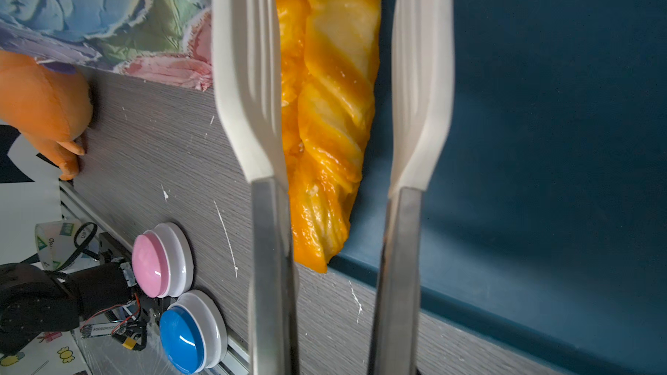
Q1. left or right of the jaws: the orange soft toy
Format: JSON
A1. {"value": "left"}

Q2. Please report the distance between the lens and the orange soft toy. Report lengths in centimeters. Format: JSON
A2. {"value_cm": 30.5}

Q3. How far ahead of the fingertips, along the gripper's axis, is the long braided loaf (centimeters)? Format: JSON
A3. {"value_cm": 8.8}

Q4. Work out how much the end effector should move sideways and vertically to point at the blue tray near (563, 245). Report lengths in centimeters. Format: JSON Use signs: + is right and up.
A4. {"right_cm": 11.1, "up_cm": 1.9}

